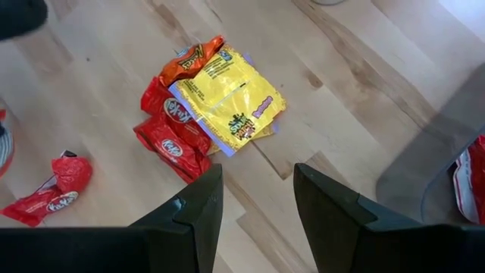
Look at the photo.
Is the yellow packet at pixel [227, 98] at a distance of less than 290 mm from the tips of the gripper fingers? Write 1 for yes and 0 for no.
1
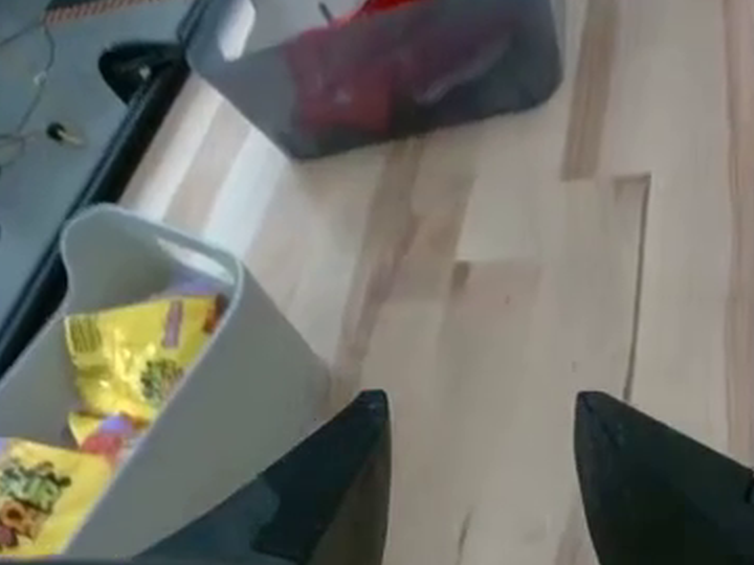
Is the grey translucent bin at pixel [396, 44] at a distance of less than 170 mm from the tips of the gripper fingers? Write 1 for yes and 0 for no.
0
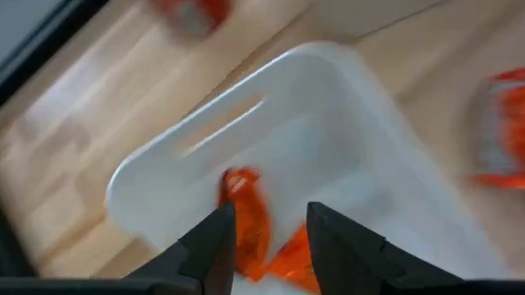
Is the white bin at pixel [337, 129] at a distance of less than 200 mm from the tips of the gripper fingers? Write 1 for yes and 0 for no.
1
